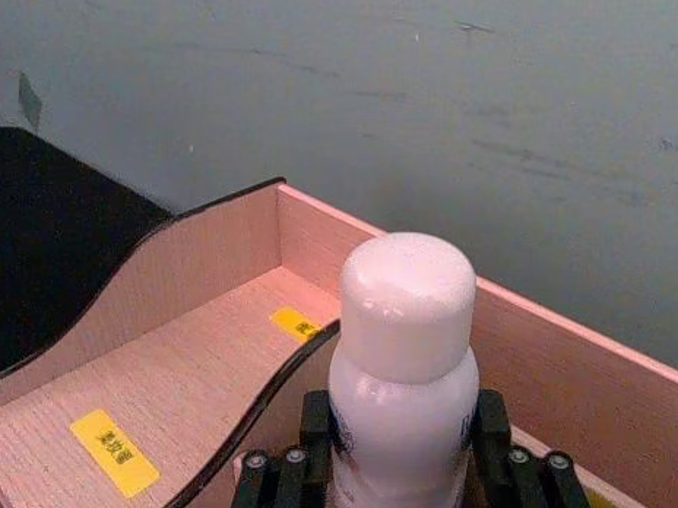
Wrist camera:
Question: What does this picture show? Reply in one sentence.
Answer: A black two-fingered gripper holds a white bottle with a rounded white cap over a light wooden shelf or tray with dividers and yellow labels, beside a scuffed grey wall.

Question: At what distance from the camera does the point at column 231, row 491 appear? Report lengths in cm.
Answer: 21.5 cm.

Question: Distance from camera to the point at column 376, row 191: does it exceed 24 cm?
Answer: Yes.

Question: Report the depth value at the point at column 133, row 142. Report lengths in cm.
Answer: 59.0 cm.

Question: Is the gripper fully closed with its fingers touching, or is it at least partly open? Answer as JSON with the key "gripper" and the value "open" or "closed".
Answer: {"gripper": "open"}

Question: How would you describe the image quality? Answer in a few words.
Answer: Somewhat grainy and soft

